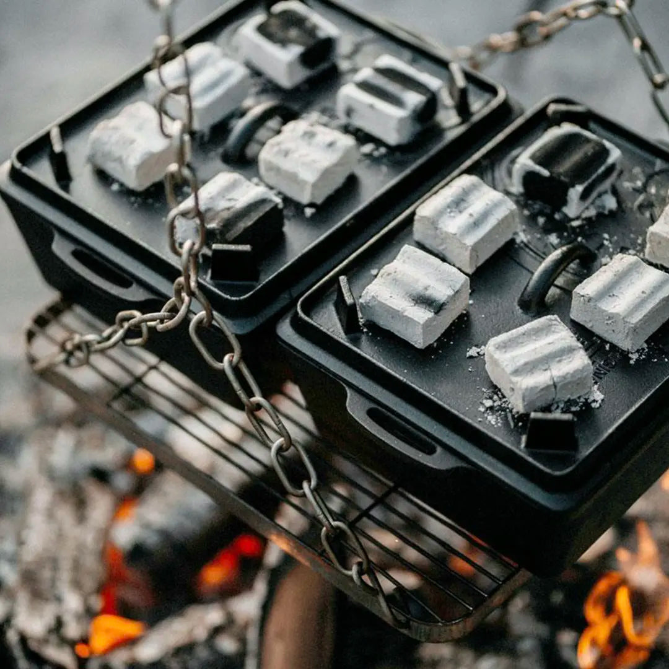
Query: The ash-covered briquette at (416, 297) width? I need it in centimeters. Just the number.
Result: 4.8
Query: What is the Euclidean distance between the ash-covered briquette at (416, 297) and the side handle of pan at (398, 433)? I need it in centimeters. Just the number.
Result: 6.1
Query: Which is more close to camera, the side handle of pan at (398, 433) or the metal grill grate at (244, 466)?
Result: side handle of pan
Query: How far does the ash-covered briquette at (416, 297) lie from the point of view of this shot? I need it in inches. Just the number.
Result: 28.5
